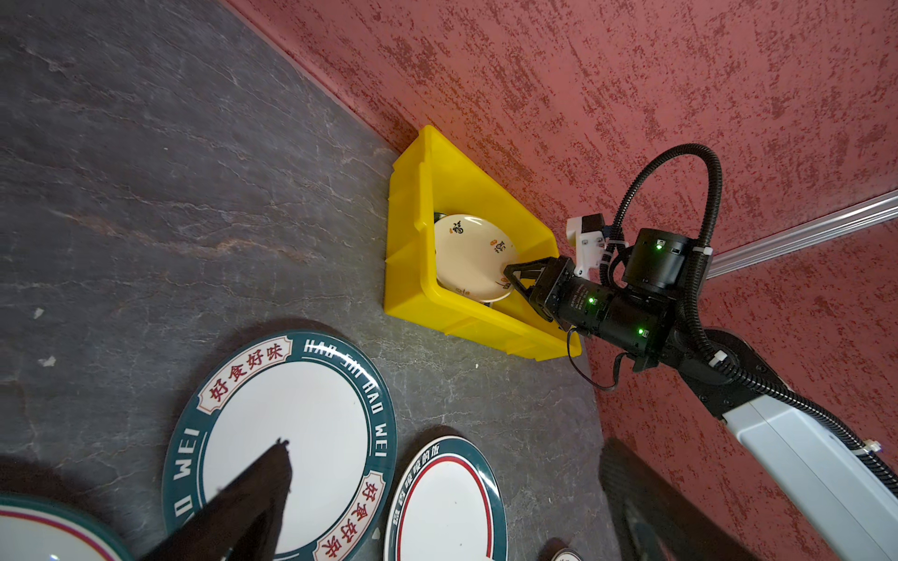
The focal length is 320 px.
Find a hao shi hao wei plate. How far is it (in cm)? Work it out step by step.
Pixel: (297, 388)
Opposite edges: (181, 416), (394, 469)
Size in the image = sqrt((394 - 181)^2 + (469 - 416)^2) = 219 px
Actual size ≈ 18.1 cm
Depth = focal length * actual size / size in the image = 320 * 18.1 / 219 = 26.4 cm
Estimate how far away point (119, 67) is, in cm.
27.2
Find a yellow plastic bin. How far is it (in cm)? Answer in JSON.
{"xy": [444, 193], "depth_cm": 52.9}
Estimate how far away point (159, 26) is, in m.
0.31
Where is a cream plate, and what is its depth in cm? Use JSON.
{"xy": [475, 250], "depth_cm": 54.1}
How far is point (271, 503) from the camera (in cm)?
8.4
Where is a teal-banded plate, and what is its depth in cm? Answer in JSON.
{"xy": [82, 538], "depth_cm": 16.4}
